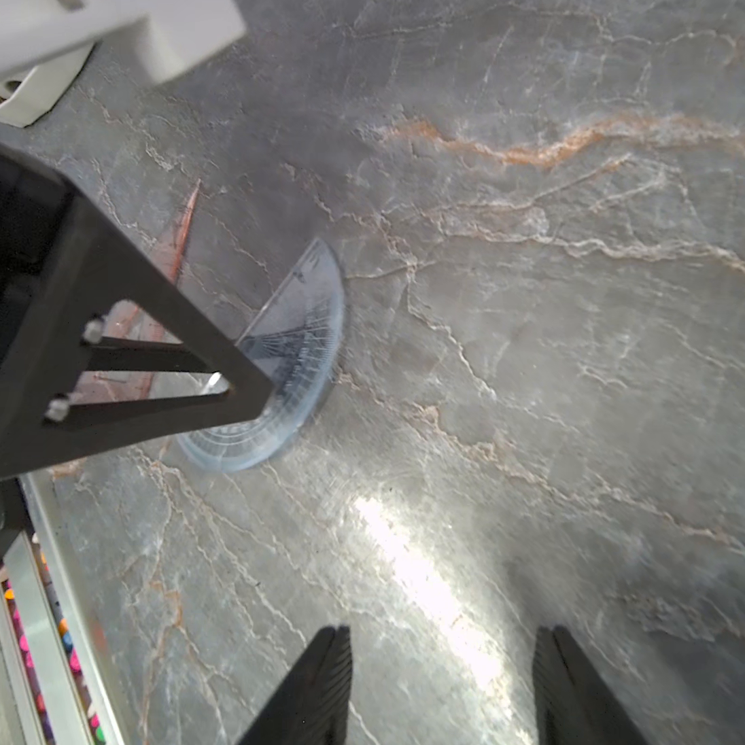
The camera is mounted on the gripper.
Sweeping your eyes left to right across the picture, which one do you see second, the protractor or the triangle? the protractor
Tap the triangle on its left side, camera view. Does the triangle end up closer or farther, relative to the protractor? closer
